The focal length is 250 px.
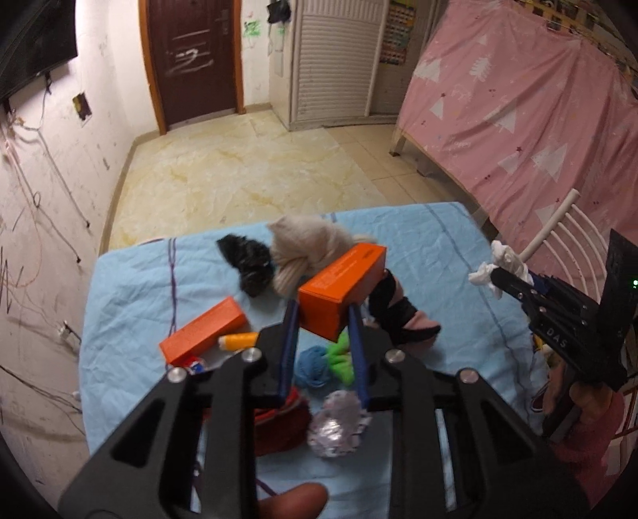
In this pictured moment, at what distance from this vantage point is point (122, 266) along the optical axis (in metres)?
0.24

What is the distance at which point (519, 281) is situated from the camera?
16.8 centimetres

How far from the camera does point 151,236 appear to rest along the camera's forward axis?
46.04 inches

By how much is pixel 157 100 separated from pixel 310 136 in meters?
1.53

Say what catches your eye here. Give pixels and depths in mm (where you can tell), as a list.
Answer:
- orange box (342, 292): 116 mm
- foil wrapper (337, 423): 138 mm
- yellow thread spool (237, 341)
- blue bedsheet (132, 288): 224 mm
- white chair rail (558, 224)

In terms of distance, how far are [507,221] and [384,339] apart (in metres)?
1.42

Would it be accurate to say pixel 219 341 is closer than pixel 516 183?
Yes

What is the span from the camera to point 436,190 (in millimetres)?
1612

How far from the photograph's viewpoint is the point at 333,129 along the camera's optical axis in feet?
6.56

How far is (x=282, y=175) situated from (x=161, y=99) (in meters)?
1.58

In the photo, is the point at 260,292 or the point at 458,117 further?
the point at 458,117

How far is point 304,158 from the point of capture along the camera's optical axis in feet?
5.54

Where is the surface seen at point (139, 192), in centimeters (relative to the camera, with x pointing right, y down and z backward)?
(-132.7, -42.8, -137.3)

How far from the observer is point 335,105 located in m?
1.88

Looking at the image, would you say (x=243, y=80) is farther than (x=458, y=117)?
Yes

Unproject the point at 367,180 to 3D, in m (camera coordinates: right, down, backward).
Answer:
(0.300, -0.483, -1.600)

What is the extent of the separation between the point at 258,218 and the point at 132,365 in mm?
1190

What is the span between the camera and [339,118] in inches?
78.84
